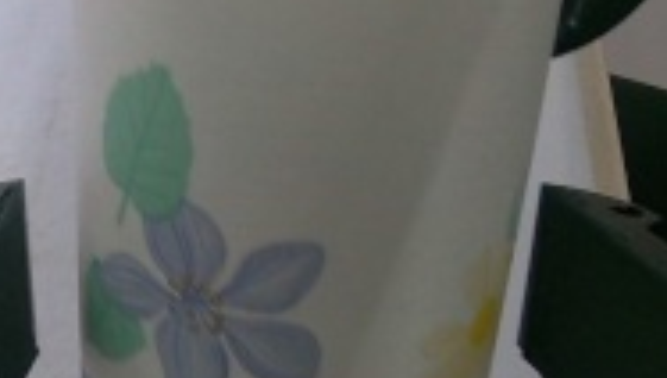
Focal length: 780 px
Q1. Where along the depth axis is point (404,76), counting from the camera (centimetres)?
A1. Looks like 6.9 cm.

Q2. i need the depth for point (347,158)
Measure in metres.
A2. It's 0.070 m away.

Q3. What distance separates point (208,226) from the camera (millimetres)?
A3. Approximately 71 mm.

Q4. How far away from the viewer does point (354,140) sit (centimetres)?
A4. That's 6.9 cm.

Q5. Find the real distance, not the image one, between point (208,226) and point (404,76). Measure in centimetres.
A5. It's about 2.2 cm.

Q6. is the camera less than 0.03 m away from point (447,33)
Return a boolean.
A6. false

